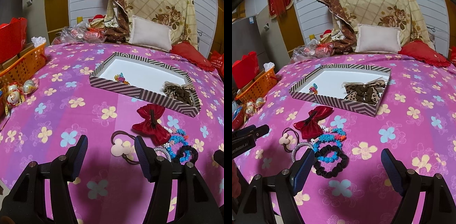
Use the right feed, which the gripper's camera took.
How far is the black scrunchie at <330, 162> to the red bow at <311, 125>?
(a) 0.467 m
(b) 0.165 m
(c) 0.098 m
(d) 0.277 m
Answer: c
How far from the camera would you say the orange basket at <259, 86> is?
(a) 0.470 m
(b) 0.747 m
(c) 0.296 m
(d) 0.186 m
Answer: a
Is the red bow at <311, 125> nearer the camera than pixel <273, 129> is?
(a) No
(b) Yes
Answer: b
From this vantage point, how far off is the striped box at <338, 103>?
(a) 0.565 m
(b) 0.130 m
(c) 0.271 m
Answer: c
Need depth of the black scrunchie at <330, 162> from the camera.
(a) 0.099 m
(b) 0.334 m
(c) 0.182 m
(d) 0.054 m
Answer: c
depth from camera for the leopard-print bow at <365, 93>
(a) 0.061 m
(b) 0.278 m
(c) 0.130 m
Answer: b
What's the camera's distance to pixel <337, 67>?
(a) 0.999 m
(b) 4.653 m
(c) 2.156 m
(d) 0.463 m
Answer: d
